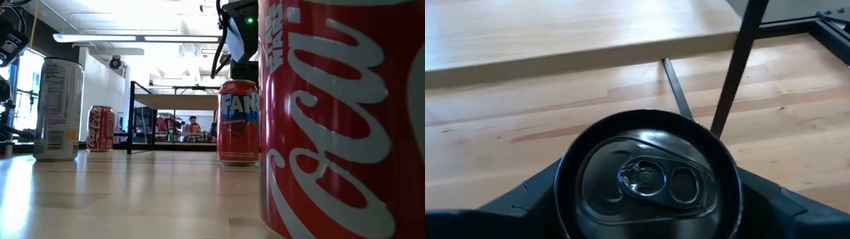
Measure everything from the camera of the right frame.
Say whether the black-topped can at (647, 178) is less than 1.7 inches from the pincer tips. Yes.
